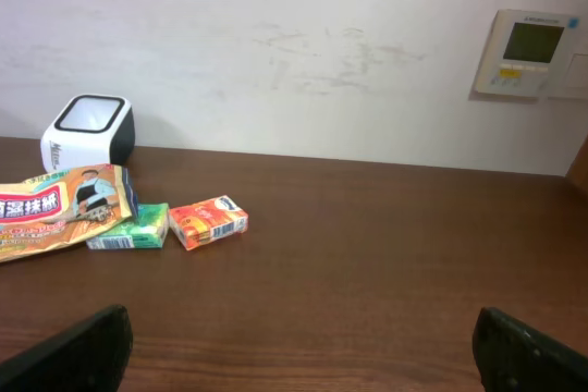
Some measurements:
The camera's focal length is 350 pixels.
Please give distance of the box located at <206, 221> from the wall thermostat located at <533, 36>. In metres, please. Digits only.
0.596
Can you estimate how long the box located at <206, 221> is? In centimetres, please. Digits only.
7.7
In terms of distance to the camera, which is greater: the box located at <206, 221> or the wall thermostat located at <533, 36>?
wall thermostat
